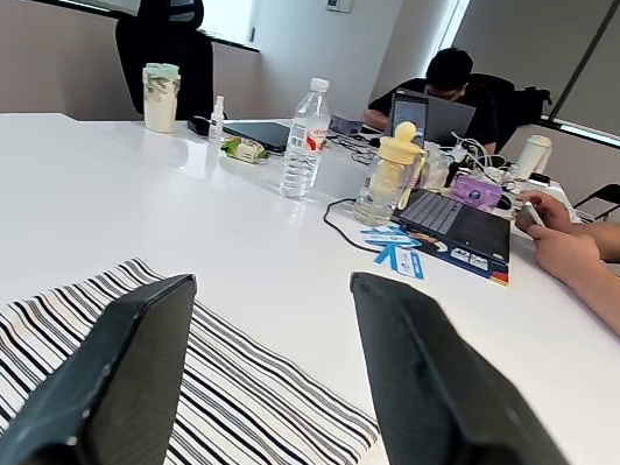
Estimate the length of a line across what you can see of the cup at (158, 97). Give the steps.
True size: about 7.4 cm
Opposite edges: (143, 97), (176, 97)
Apparent size = 176 - 143 = 33 px
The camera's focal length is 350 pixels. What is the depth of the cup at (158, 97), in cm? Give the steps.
Distance = focal length * true size / apparent size = 350 * 7.4 / 33 = 78.5 cm
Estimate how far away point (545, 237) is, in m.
0.645
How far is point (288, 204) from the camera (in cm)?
64.7
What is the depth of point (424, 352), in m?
0.061
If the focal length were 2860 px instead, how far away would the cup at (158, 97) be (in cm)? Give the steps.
Distance = focal length * true size / apparent size = 2860 * 7.4 / 33 = 641.3 cm
